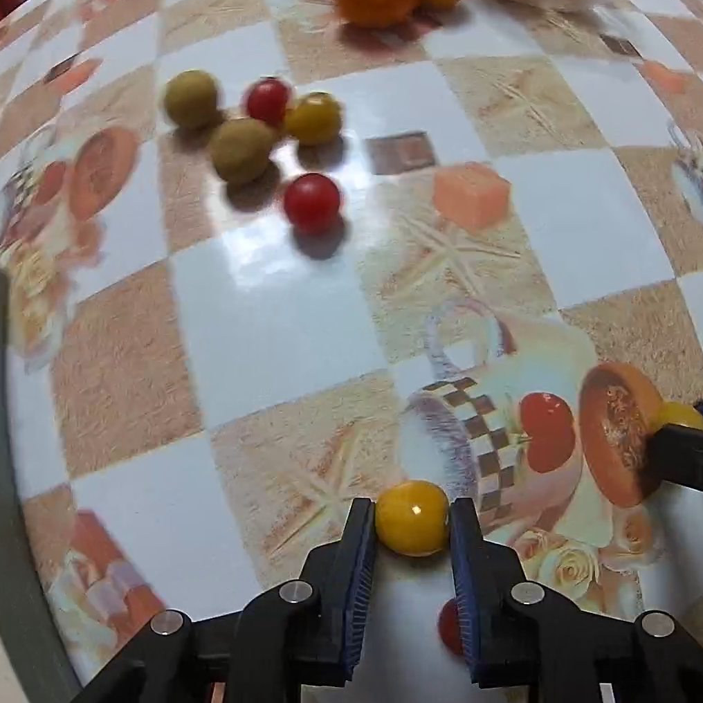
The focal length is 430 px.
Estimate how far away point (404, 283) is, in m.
0.135
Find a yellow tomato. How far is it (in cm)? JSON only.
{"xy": [411, 517], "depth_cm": 11.3}
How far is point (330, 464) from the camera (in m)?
0.128
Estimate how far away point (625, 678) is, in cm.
6.0
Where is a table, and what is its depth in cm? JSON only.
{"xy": [286, 315], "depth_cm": 13.1}
